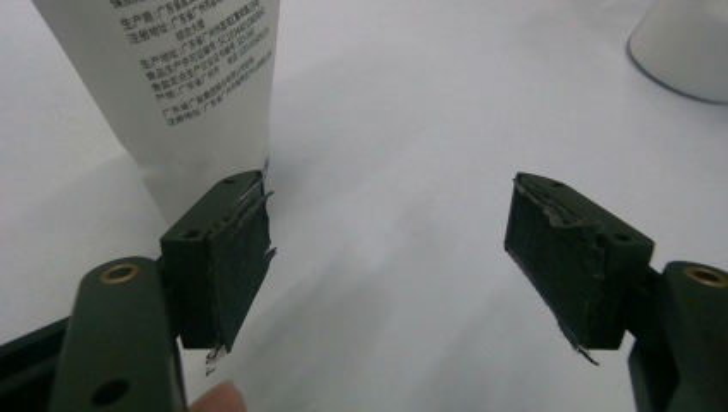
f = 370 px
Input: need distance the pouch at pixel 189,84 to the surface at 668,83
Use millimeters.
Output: 261 millimeters
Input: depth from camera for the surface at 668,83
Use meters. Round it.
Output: 0.22 meters
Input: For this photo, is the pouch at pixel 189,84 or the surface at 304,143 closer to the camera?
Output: The pouch at pixel 189,84
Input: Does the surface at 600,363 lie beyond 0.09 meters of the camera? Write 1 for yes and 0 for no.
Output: 1
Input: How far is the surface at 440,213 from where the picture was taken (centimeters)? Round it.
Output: 16 centimeters
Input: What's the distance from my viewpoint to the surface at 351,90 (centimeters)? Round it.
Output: 20 centimeters
